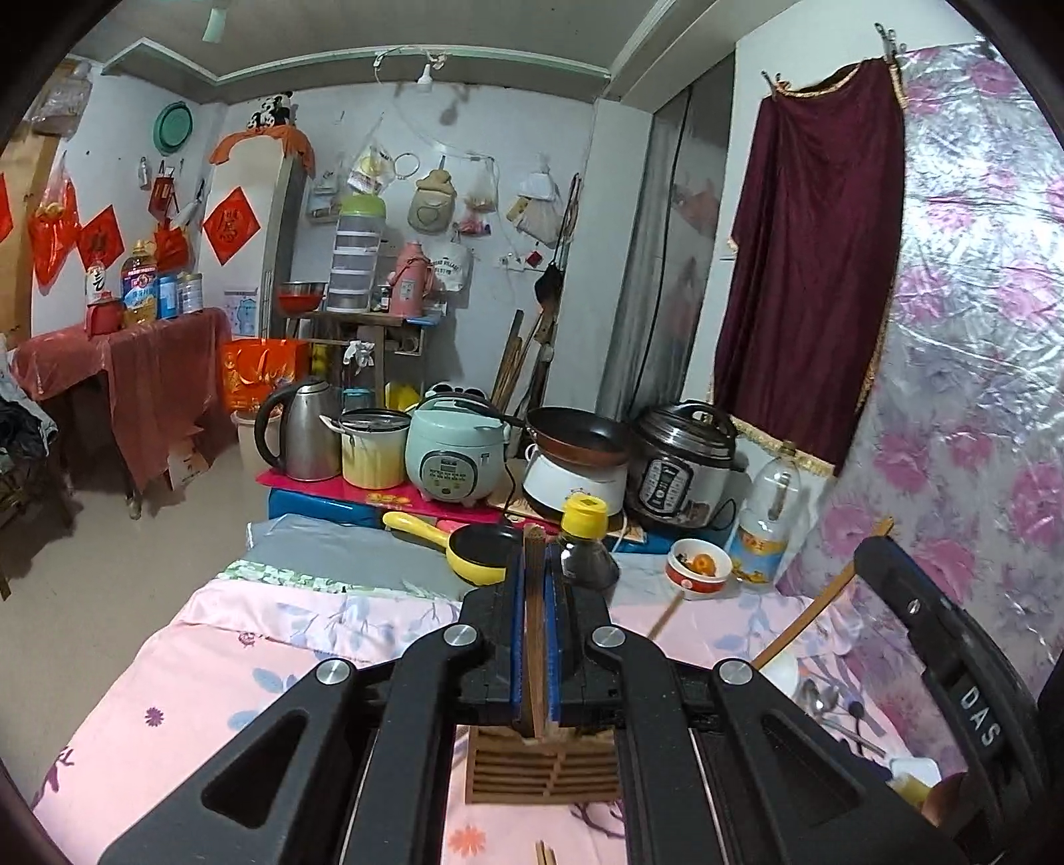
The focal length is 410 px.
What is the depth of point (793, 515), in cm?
67.0
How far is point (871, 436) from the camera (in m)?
0.51
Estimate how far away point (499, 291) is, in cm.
216.3
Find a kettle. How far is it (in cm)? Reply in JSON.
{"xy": [308, 454], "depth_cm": 81.7}
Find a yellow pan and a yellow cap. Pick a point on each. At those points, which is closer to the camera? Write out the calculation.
Yellow pan: pixel (482, 551), depth: about 64.8 cm
Yellow cap: pixel (585, 518), depth: about 29.7 cm
Depths: 29.7 < 64.8
Closer: yellow cap
